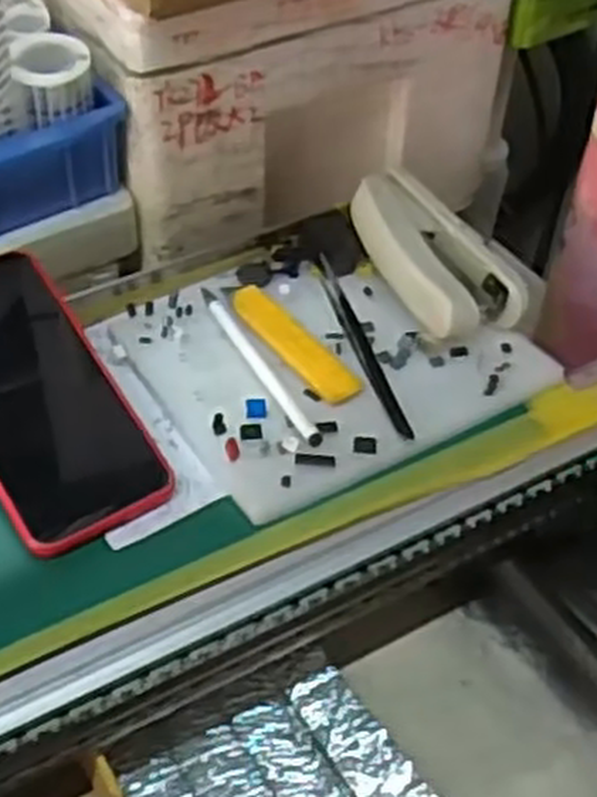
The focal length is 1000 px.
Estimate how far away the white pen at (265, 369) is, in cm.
51.6
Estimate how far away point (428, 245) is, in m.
0.530
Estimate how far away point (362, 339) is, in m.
0.514
